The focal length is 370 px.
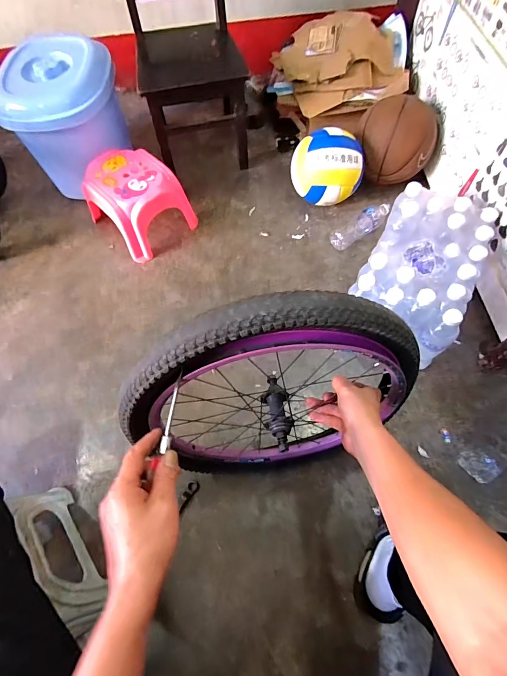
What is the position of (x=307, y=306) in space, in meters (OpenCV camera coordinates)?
(0.064, -0.037, 0.434)

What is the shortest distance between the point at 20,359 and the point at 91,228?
1.498 feet

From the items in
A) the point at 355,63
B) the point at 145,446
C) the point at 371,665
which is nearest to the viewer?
the point at 145,446

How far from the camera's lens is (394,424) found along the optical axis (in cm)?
84.9

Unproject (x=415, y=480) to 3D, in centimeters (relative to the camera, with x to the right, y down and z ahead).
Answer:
(16.5, 14.5, 37.6)

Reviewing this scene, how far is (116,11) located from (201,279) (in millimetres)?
1033

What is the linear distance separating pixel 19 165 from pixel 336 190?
1.103 m

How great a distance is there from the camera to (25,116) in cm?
97.3

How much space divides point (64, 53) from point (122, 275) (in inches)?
23.88

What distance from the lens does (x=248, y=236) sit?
112.4 cm

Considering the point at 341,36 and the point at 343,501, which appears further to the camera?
the point at 341,36

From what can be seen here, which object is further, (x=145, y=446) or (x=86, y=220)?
(x=86, y=220)

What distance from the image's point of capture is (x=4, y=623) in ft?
1.524

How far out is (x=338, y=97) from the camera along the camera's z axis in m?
1.156

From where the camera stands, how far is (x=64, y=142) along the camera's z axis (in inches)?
41.00

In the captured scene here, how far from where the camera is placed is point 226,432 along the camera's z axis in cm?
85.3

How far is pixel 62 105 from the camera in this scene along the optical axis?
3.242 feet

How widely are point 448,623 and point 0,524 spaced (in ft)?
2.077

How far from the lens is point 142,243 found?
41.32 inches

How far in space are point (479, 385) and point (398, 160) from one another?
0.651m

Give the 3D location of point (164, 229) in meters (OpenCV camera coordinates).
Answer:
(-0.274, -0.332, 1.136)

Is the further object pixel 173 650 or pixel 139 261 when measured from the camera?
pixel 139 261

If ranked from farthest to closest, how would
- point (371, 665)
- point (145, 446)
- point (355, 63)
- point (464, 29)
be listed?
point (355, 63) > point (464, 29) > point (371, 665) > point (145, 446)
